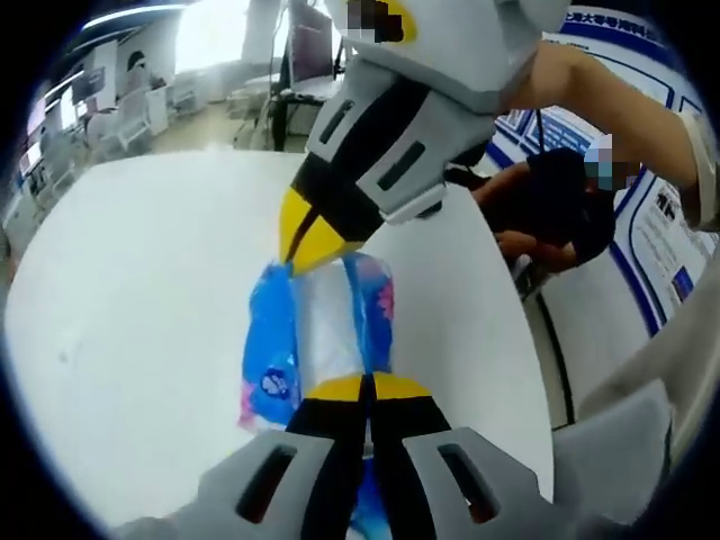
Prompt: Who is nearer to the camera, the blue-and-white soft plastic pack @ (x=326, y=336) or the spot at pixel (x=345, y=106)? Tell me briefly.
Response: I'd say the spot at pixel (x=345, y=106).

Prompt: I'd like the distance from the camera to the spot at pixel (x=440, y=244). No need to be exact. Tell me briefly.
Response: Its depth is about 322 mm.

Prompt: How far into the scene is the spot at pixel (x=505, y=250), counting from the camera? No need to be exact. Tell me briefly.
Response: Its depth is about 652 mm.

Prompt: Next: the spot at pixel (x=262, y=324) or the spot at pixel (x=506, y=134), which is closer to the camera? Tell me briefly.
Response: the spot at pixel (x=262, y=324)

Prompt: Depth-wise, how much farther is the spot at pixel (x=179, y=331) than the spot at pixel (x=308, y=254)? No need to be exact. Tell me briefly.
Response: 44 mm.

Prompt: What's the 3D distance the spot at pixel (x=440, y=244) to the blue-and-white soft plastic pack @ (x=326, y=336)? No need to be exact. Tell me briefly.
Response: Estimated: 236 mm.

